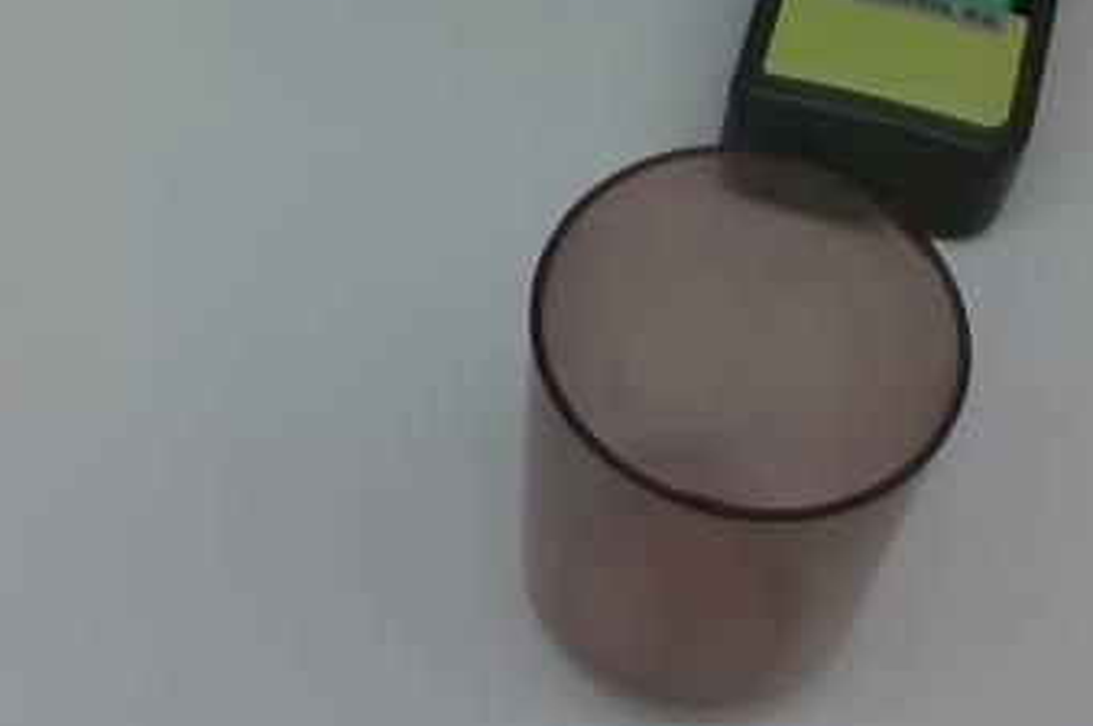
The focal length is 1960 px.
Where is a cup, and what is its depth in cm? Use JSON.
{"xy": [750, 345], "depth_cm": 36.2}
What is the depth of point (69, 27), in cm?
47.5
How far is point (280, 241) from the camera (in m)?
0.440
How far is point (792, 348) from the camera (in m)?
0.356
